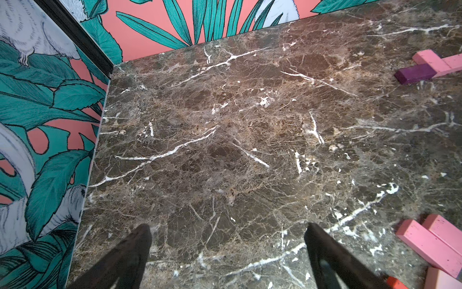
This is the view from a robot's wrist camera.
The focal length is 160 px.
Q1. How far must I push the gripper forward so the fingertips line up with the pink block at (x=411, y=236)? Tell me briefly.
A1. The gripper's remaining advance to be level with the pink block at (x=411, y=236) is 8.0 cm.

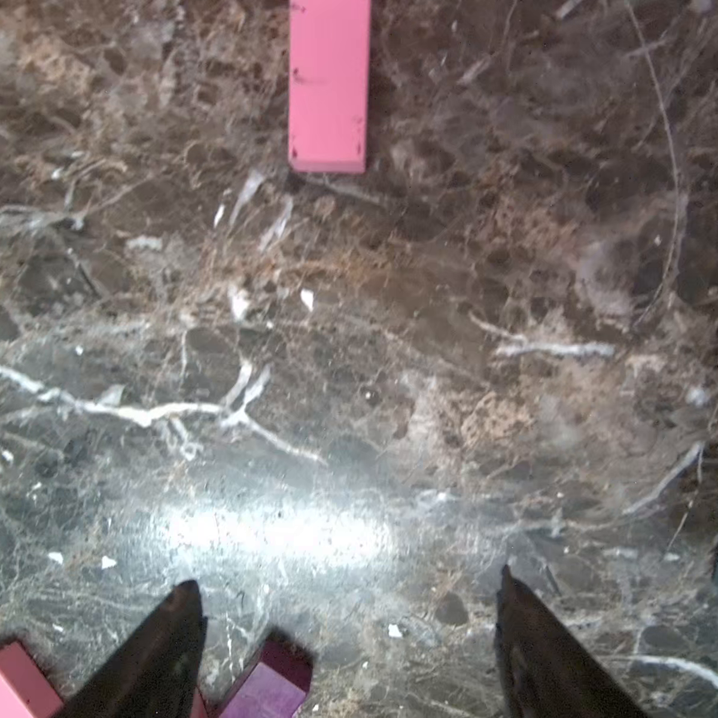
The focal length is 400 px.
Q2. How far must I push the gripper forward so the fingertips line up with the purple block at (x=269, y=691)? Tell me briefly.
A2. The gripper's remaining advance to be level with the purple block at (x=269, y=691) is 4.8 cm.

